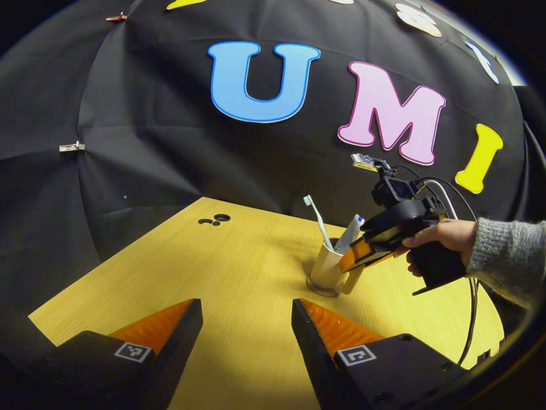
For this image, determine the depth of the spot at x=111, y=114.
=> Approx. 52.1 centimetres.
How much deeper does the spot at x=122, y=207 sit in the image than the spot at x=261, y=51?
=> Approx. 18.0 centimetres.
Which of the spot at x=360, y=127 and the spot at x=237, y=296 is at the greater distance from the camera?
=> The spot at x=360, y=127.
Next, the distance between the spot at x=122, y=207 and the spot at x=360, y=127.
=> Approx. 90.9 centimetres.
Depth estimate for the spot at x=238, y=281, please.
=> Approx. 41.5 centimetres.
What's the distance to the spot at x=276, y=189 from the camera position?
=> Approx. 74.4 centimetres.
